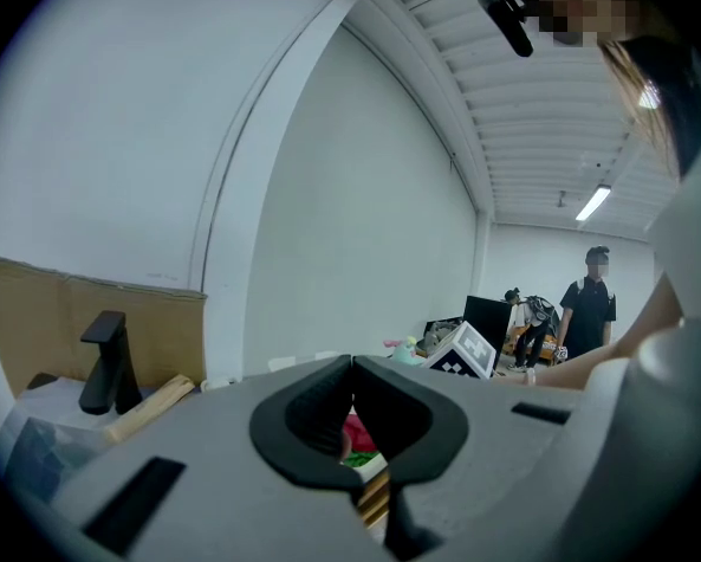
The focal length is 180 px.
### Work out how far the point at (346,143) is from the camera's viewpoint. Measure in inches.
28.3 in or so.

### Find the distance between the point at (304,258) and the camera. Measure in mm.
The camera is 690 mm from the point at (304,258).

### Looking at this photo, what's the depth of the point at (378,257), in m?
About 1.020 m.

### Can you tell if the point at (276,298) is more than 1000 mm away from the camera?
Nope.

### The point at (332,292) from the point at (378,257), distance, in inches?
~14.6 in

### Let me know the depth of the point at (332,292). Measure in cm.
Close to 82.4 cm.

